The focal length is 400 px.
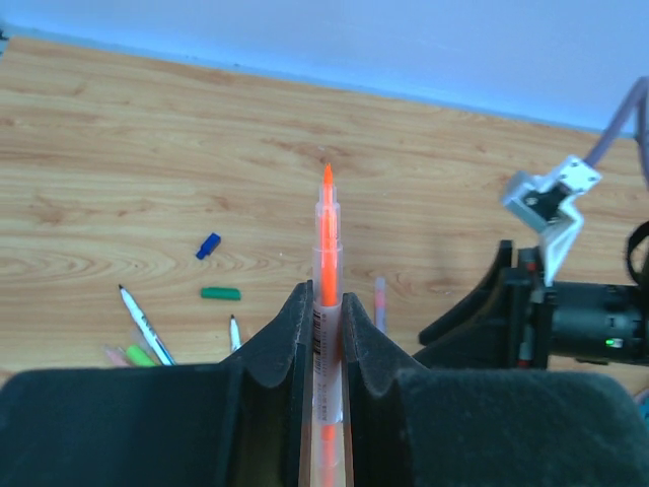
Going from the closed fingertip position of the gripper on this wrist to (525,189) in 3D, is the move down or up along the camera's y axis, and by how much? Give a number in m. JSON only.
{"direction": "up", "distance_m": 0.056}

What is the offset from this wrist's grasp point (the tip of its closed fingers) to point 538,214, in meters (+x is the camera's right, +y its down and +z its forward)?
(0.139, -0.040, 0.112)

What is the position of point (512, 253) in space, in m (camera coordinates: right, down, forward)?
(0.146, 0.005, 0.316)

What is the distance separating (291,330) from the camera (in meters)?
0.100

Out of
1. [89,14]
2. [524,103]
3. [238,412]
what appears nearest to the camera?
[238,412]

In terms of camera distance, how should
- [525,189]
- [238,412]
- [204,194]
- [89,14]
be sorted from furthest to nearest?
[89,14], [204,194], [525,189], [238,412]

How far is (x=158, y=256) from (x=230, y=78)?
1.019 ft

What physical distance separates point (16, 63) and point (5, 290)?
0.322m

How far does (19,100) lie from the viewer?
0.486 m

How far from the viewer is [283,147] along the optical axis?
1.839ft

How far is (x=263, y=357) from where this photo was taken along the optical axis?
3.27 inches

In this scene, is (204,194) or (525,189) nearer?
(525,189)

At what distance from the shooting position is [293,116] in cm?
59.4

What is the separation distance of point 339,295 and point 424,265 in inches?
16.34

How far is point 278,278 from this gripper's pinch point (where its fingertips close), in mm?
322

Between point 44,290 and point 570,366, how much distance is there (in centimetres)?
62.5

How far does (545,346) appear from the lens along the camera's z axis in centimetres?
26.9

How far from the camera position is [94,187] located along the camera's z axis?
45.9cm

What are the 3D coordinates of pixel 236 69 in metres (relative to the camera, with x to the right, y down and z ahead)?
(-0.146, -0.275, 0.610)

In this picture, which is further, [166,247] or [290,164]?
[290,164]

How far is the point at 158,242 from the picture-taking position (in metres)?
0.448

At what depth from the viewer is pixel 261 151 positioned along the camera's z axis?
54.6 cm

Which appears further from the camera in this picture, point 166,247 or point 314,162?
point 314,162

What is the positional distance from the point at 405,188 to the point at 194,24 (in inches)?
15.16

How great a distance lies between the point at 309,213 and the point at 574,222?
1.064 feet

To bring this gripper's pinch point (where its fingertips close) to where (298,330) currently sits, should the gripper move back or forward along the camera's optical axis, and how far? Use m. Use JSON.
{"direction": "back", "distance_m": 0.049}

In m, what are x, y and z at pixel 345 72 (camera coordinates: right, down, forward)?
(0.024, -0.288, 0.650)
